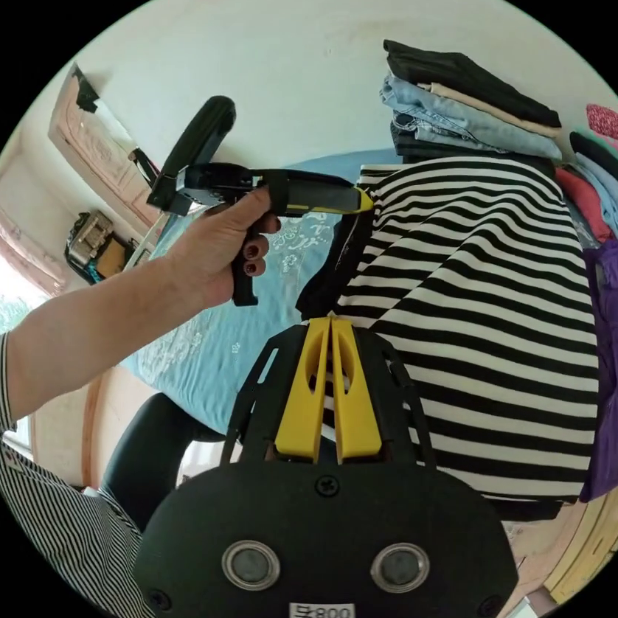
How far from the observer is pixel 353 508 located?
0.035 meters

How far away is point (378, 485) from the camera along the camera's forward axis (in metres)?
0.039

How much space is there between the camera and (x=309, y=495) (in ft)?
0.128

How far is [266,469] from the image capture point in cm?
4.6

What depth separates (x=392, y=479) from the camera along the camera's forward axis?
40 millimetres

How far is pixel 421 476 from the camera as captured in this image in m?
0.039
